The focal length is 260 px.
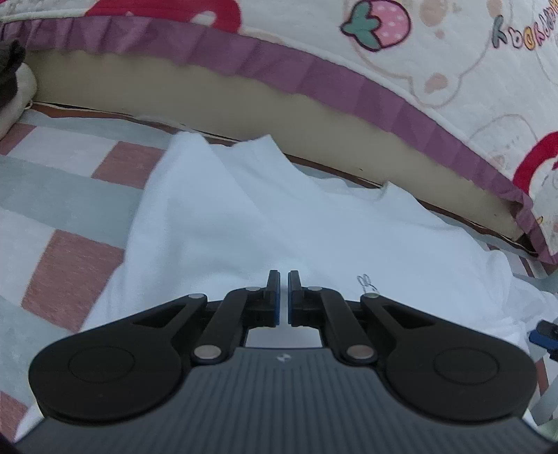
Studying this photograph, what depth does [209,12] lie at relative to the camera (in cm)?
19.5

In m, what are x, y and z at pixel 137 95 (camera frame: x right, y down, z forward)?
(-0.181, -0.159, 0.262)

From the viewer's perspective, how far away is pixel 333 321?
0.080 meters

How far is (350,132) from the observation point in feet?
1.063

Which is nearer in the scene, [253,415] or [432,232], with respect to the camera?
[253,415]

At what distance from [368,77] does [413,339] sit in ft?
0.927

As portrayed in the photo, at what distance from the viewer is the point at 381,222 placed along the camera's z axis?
1.221 feet

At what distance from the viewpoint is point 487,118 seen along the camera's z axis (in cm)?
26.1

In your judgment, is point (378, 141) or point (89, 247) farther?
point (378, 141)

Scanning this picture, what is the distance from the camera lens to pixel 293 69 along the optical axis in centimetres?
25.2

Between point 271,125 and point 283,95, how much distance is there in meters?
0.044

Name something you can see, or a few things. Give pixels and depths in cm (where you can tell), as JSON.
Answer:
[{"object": "checked bedsheet", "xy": [69, 196], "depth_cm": 19.7}, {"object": "white garment", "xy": [243, 216]}]

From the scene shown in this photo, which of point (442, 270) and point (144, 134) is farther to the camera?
point (442, 270)

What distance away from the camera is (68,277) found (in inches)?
6.01

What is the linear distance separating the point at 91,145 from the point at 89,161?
32mm

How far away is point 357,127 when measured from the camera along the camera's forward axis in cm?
31.7

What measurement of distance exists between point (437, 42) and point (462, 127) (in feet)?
0.421

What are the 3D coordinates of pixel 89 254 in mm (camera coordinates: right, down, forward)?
(-163, 26, 174)
